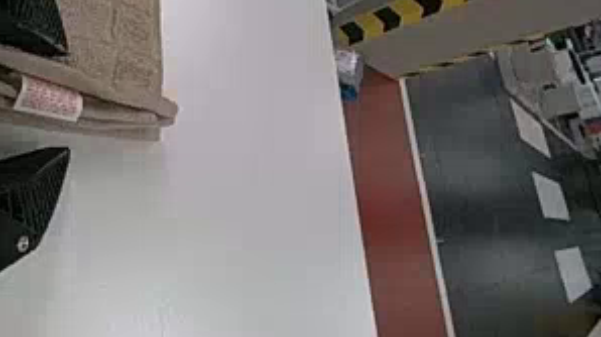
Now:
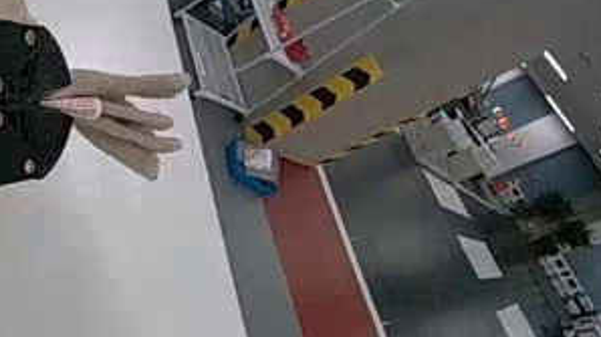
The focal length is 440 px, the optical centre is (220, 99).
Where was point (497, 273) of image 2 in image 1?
[564, 214]
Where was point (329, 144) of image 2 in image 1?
[420, 56]
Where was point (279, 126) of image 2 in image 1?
[369, 29]
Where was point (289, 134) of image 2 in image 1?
[379, 39]
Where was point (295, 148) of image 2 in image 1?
[382, 56]
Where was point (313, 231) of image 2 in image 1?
[384, 142]
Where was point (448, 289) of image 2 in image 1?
[510, 221]
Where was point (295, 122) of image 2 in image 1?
[388, 26]
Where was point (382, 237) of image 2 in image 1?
[453, 159]
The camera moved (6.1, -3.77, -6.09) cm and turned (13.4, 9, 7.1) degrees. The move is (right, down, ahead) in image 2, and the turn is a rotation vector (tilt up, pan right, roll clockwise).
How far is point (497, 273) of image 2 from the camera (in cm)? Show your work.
Same point in image 1: (564, 214)
Lens distortion: small
Without the rotation = (564, 214) rotated by (-13.4, -9, -7.1) degrees = (502, 274)
Parallax in x = 502 - 497 = 5 px, too small to triangulate
Depth by eye ≈ 648.7 cm
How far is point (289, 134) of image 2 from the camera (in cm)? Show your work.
Same point in image 1: (379, 39)
Lens distortion: small
Without the rotation = (379, 39) rotated by (-13.4, -9, -7.1) degrees = (302, 129)
Parallax in x = 302 - 289 = 13 px
Pixels from centre = 302 - 220 = 82 px
Depth = (focal length × move right - pixels from centre × move ahead) / parallax = (440 × 6.1 - 82 × (-6.09)) / 13 = (2684 - (-499.38)) / 13 = 3183.38 / 13 = 244.9 cm
